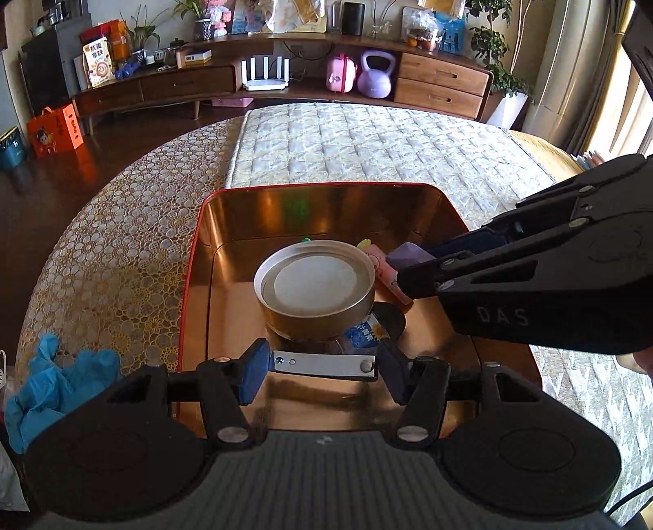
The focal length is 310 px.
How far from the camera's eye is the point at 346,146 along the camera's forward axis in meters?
0.378

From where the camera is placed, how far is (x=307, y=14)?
1.188 m

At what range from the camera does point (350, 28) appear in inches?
50.24

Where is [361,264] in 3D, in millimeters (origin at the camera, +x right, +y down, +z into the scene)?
(23, -4, 184)

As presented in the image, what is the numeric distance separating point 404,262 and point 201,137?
0.368 m

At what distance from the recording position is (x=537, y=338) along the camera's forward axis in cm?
6.7

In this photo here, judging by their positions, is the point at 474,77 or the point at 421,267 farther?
the point at 474,77

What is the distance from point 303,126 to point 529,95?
1.775 metres

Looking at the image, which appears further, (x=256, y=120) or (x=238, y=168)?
(x=256, y=120)

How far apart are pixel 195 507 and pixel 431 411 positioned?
0.187 ft

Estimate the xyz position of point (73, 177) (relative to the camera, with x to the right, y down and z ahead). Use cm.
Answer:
(-134.0, -50.3, 117.0)

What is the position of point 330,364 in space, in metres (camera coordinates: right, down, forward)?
(0.004, 0.046, 0.147)

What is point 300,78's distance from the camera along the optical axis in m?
1.535

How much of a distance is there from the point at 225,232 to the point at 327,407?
0.148 meters

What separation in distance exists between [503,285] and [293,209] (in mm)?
176

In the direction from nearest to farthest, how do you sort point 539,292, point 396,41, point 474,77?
1. point 539,292
2. point 474,77
3. point 396,41

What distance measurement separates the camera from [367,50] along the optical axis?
124.9 cm

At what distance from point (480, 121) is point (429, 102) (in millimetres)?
359

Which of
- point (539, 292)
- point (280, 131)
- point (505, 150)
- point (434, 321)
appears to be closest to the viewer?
point (539, 292)

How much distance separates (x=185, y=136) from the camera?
39.6 cm

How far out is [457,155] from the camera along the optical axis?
39.7cm

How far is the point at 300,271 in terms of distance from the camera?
18.7 centimetres
